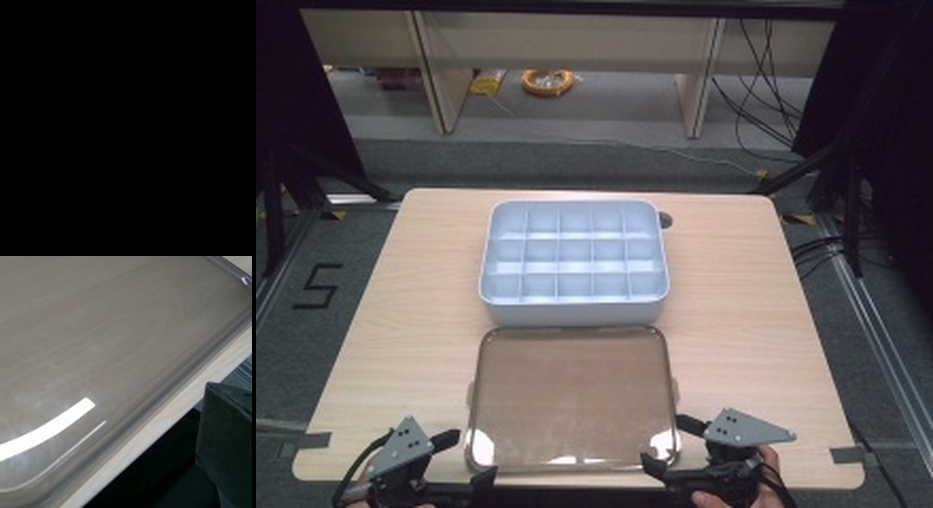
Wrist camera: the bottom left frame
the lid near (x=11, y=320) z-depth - 206 mm
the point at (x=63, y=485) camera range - 159 mm
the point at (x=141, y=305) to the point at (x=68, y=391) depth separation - 79 mm
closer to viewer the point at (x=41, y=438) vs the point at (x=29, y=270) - the point at (x=41, y=438)
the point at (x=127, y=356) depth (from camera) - 230 mm
